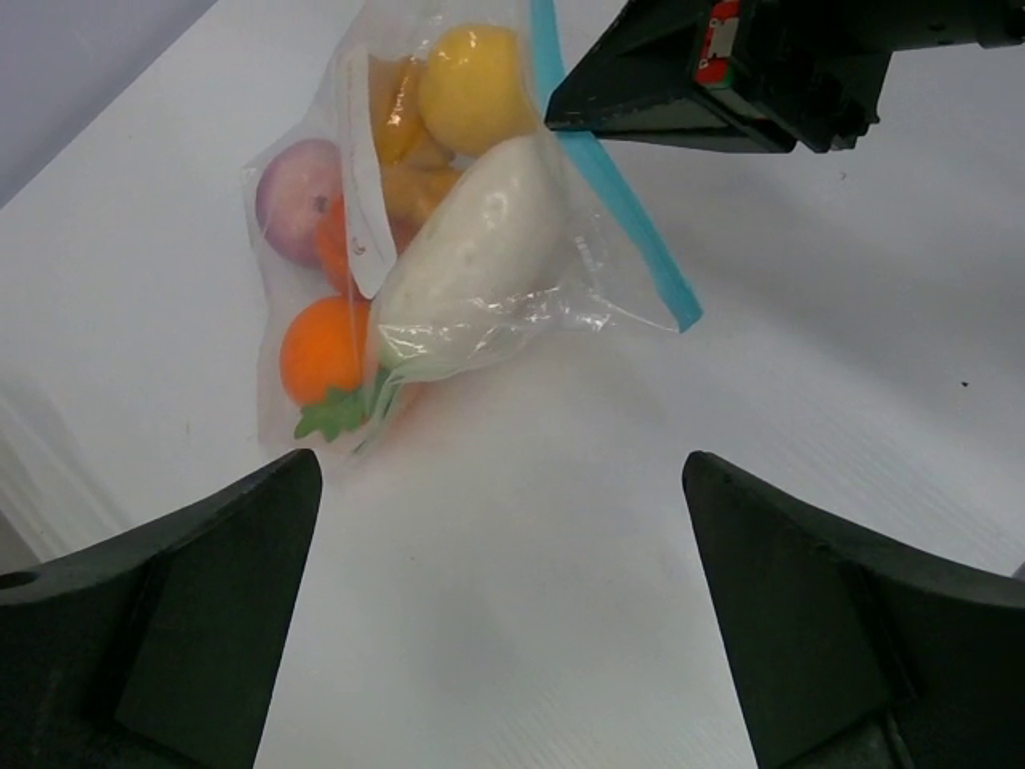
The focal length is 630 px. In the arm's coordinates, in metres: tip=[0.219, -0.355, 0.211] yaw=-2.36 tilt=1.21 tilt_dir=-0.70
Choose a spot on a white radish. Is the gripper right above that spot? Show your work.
White radish: pixel (473, 241)
Going straight down, the gripper lands at: (595, 548)
Error right in the image ≈ -0.033 m
Error up in the image ≈ 0.112 m
Image right, in the arm's axes = (cos(yaw), sin(yaw)) = (cos(-2.36), sin(-2.36)) = (-0.710, -0.704)
Image up, in the arm's axes = (-sin(yaw), cos(yaw)) = (0.704, -0.710)
Move = error right × image right + error up × image up = -0.033 × (-0.710, -0.704) + 0.112 × (0.704, -0.710) = (0.102, -0.056) m
Goal = tip + move = (0.219, -0.355) + (0.102, -0.056) = (0.321, -0.411) m
Distance to move = √(0.102² + (-0.056)²) = 0.116 m
Lined up (within 0.02 m)? 0.116 ≥ 0.02, so no
